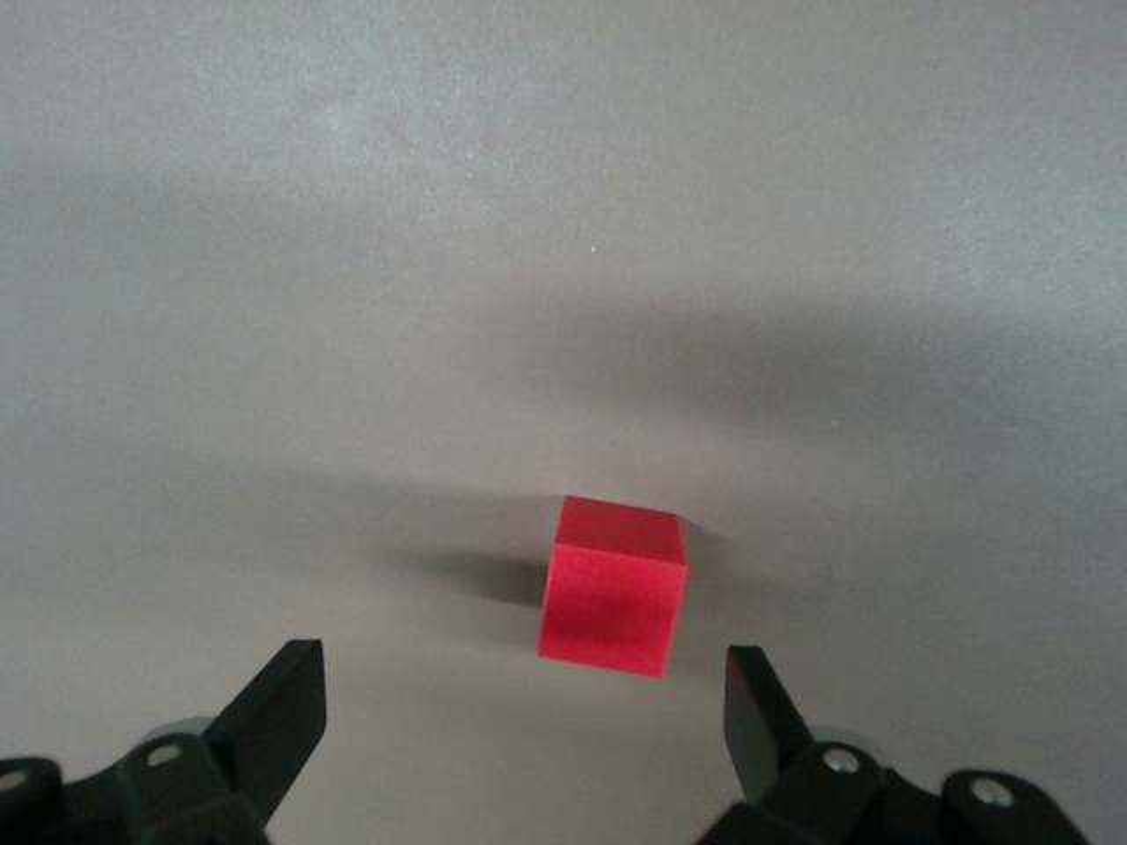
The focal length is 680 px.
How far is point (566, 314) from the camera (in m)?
0.18
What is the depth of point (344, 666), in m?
0.22
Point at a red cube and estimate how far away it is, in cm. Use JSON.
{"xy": [617, 573], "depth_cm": 16.2}
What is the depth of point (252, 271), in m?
0.19
